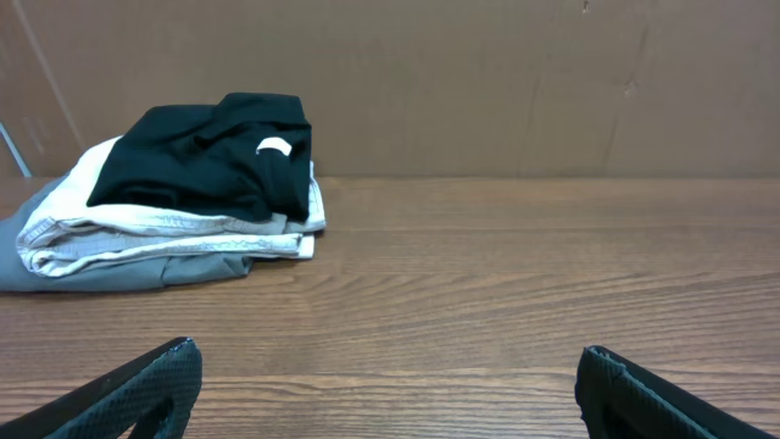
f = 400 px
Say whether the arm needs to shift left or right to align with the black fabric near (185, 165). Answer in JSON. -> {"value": "left"}
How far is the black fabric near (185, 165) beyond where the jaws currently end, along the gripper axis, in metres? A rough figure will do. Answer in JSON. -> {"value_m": 0.32}
